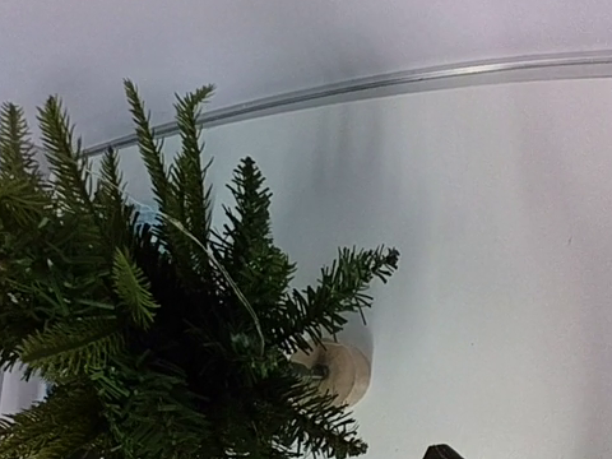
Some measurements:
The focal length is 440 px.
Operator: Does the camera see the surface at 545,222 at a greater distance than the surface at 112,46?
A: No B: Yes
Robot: A
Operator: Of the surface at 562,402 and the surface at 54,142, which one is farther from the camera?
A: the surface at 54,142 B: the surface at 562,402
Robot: B
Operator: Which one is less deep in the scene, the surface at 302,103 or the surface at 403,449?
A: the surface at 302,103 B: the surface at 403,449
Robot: B
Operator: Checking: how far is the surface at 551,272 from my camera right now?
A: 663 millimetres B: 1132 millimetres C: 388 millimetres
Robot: C
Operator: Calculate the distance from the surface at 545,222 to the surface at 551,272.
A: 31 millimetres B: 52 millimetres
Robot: B
